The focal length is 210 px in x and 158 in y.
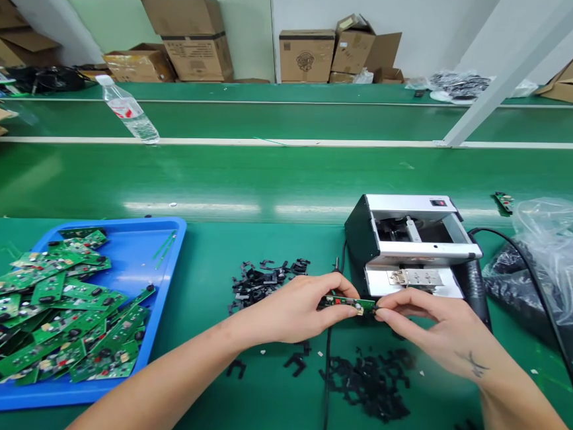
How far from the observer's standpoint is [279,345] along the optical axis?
30.8 cm

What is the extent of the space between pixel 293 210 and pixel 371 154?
384 millimetres

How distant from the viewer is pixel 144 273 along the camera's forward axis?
38.7 cm

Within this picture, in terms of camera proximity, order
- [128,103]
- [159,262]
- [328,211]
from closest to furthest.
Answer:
[159,262], [328,211], [128,103]

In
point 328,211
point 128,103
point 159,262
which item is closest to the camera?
point 159,262

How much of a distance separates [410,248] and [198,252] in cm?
37.1

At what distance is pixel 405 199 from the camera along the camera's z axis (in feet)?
1.005

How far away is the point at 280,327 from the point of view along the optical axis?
0.209 metres

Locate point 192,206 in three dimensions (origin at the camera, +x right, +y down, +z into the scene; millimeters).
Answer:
(-226, -27, 505)

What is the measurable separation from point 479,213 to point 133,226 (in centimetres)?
79.4

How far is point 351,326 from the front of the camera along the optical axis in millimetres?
323

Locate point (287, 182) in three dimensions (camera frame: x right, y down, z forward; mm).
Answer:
(5, -118, 569)

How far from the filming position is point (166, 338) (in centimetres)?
32.2

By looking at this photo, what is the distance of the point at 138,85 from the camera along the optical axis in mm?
1264

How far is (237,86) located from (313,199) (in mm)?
1098

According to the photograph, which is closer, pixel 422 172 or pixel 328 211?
pixel 328 211

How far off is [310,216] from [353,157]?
1.097ft

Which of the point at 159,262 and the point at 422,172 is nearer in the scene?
the point at 159,262

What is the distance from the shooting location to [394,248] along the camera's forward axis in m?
0.257

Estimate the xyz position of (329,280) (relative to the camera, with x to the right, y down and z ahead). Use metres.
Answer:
(0.052, 0.102, 0.246)

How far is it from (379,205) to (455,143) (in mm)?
626

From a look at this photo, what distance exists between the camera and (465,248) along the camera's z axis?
0.833 feet

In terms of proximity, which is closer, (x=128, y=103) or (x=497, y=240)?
(x=497, y=240)
